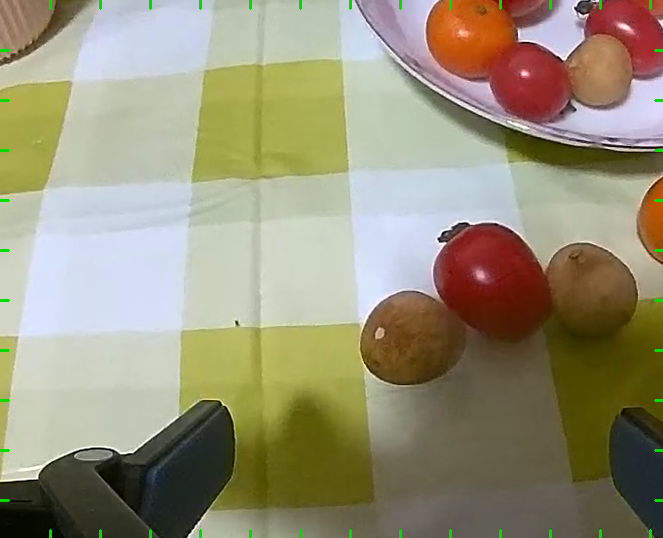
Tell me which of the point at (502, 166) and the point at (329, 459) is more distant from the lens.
The point at (502, 166)
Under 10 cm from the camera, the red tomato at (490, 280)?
No
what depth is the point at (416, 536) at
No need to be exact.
Approx. 19 cm
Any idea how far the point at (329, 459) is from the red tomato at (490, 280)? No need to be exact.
Approx. 7 cm
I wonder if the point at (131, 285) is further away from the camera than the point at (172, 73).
No
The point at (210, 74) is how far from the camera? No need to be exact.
Approx. 28 cm
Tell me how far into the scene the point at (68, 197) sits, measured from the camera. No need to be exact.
Approx. 25 cm
